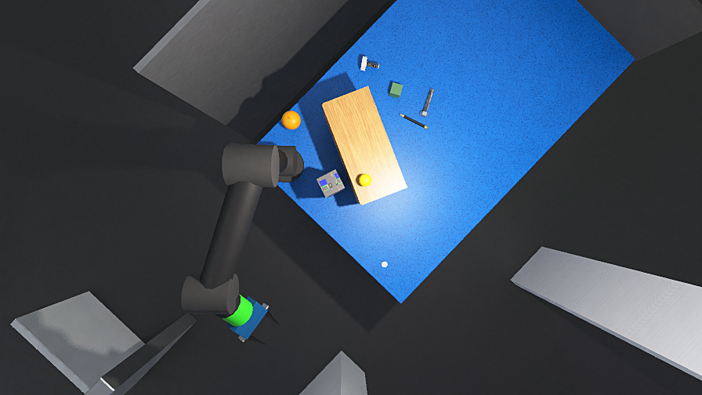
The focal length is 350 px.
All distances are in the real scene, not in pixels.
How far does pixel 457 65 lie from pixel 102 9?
2.19 meters

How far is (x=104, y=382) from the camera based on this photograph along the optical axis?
1356 millimetres

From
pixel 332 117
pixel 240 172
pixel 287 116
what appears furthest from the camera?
pixel 287 116

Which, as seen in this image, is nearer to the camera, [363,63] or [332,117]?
[332,117]

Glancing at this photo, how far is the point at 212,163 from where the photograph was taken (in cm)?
212.5

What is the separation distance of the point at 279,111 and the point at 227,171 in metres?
1.46

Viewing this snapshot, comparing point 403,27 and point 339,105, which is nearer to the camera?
point 339,105

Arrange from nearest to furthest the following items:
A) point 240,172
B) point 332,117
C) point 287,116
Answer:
point 240,172 → point 332,117 → point 287,116

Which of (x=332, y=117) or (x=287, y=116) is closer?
(x=332, y=117)

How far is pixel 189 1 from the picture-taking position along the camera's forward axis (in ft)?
6.95

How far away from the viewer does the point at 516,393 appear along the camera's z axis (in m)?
2.17

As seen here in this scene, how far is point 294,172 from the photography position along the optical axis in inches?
43.02

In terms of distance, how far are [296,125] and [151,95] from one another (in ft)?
4.64

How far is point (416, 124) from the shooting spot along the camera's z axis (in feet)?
4.16

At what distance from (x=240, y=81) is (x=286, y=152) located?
1.905ft

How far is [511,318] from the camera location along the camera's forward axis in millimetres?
2169

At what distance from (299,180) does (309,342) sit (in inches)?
51.37

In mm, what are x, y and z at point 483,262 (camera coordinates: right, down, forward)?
(827, 410, 2164)

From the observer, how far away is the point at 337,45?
6.666 feet

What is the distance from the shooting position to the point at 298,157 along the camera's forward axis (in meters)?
1.23

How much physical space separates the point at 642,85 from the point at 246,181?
2.60m

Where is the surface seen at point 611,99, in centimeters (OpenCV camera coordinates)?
(164.3, -61.5, 217.8)

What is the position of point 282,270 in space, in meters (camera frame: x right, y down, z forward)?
(-0.424, 0.453, 2.137)
